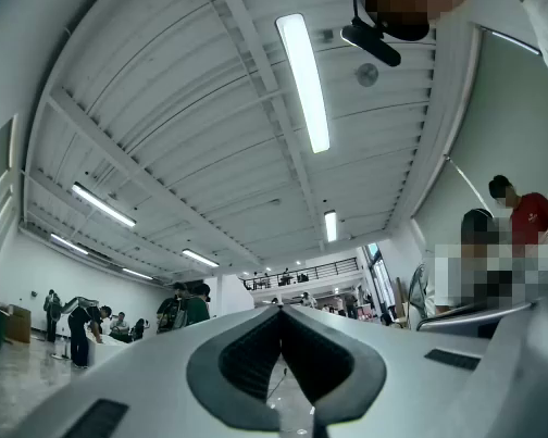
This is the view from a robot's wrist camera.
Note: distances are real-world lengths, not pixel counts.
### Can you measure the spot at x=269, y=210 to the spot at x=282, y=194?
That's roughly 46 cm.

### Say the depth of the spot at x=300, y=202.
About 283 cm.

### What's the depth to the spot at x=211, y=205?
Approximately 269 cm.

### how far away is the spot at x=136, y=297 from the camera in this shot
It's 410 cm away.

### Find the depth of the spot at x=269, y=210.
Looks like 293 cm.

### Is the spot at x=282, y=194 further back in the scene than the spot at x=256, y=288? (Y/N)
N.

